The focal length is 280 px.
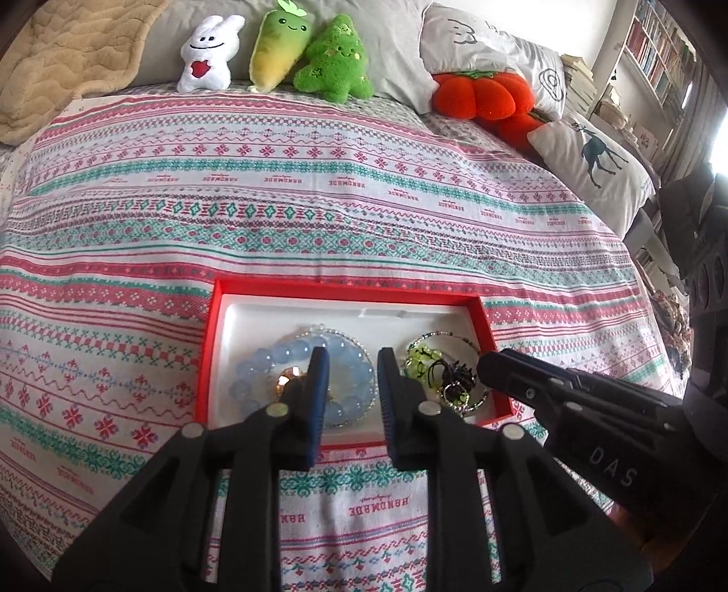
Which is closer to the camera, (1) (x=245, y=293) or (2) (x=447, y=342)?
(1) (x=245, y=293)

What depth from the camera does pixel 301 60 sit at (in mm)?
428

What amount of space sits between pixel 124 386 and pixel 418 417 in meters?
0.177

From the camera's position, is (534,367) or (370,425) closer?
(534,367)

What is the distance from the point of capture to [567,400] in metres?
0.079

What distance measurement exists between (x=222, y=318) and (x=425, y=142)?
38.6cm

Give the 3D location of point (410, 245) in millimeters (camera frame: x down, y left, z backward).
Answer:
(-41, -56, -267)

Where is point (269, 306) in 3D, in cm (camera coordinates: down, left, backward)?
(1.1, 5.0, -16.5)

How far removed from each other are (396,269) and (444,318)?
0.227 ft

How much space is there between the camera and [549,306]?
0.950 feet

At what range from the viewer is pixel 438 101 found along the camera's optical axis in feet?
2.042

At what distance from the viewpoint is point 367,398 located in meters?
0.151

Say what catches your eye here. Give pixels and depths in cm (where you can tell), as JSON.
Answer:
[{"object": "bed", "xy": [319, 191], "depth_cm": 28.9}, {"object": "shallow red box", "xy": [219, 346], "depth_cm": 14.1}, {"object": "pale blue bead bracelet", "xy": [351, 364]}]

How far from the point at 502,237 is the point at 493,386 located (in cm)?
28.4

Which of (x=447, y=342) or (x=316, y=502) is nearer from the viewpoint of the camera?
(x=316, y=502)

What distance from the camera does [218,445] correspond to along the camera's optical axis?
0.061m

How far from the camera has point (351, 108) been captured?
1.486 ft

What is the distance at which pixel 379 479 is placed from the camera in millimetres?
152
